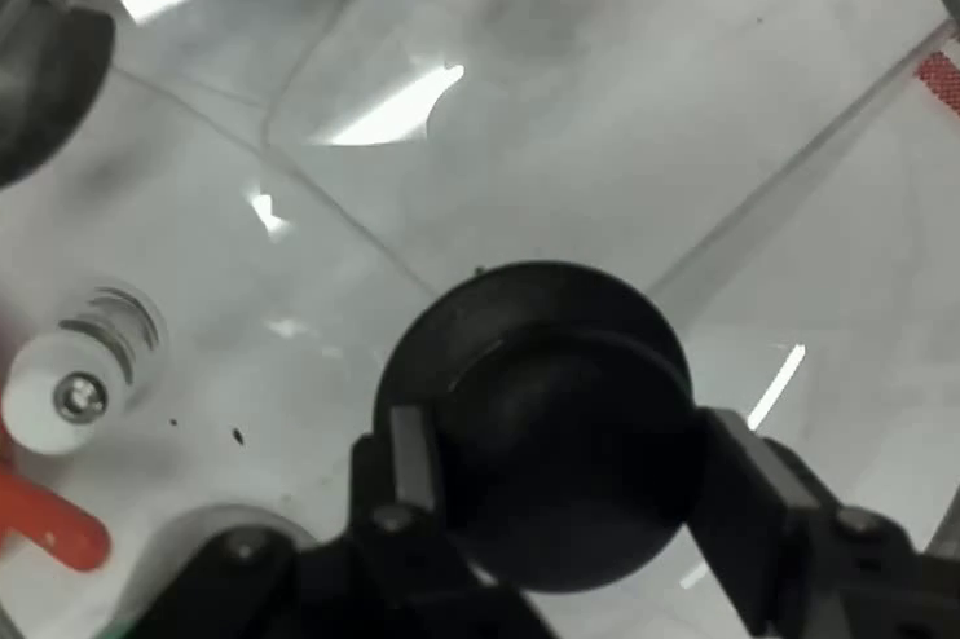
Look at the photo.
How much is the width of the white bottle, in m? Number only.
Answer: 0.04
The lid at (439, 91) from the white bottle at (88, 365), distance, in m? Number only.
Answer: 0.15
Give me the depth of the white bottle. (in m) Number only.
Answer: 0.31
Quick one: depth of the lid at (439, 91), in m? Number only.
Answer: 0.31
